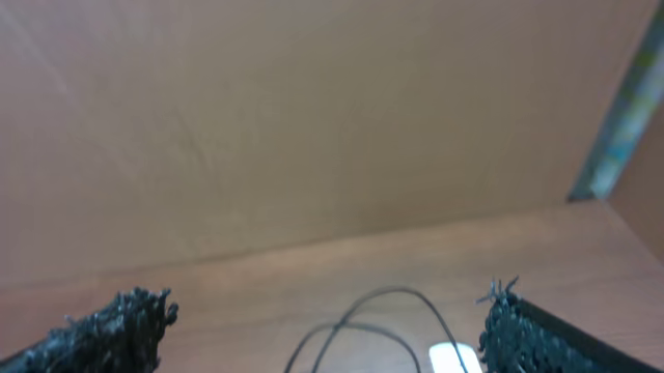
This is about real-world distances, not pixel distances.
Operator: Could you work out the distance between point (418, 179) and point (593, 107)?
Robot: 29.9 centimeters.
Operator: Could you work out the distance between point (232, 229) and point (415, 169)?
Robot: 39.2 centimeters.
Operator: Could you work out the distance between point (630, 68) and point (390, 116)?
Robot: 35.6 centimeters.
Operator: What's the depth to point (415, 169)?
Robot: 61.5 centimeters.
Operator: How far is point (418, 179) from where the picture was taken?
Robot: 63.2 centimeters.
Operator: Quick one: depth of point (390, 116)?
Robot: 53.7 centimeters.
